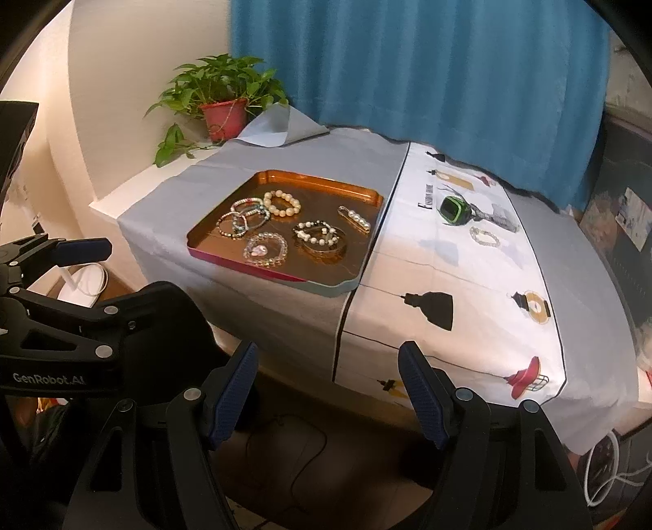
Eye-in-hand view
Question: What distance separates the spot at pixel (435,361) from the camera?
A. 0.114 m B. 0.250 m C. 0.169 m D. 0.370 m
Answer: B

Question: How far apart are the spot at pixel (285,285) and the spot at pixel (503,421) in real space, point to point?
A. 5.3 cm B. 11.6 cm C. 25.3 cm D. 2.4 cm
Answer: C

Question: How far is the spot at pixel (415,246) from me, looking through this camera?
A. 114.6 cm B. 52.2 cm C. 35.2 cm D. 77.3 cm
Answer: C

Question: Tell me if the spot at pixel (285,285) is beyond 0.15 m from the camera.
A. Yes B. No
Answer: A

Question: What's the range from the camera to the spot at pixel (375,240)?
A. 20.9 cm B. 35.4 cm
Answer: B

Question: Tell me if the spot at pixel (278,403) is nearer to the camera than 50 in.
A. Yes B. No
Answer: A

